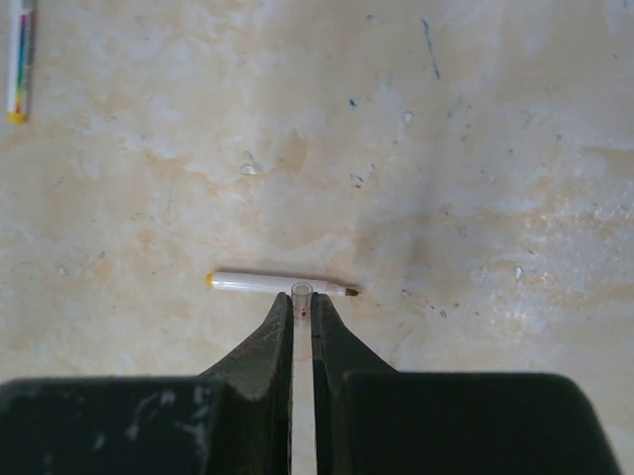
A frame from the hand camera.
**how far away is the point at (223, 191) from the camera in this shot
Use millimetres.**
It's about 215 millimetres away.

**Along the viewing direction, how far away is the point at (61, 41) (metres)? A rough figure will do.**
0.22 metres, roughly.

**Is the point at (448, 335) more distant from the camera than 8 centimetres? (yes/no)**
yes

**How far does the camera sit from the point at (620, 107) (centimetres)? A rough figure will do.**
Close to 15 centimetres.

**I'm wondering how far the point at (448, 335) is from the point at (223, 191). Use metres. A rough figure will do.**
Just about 0.14 metres.

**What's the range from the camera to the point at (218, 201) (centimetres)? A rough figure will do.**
22 centimetres, roughly.

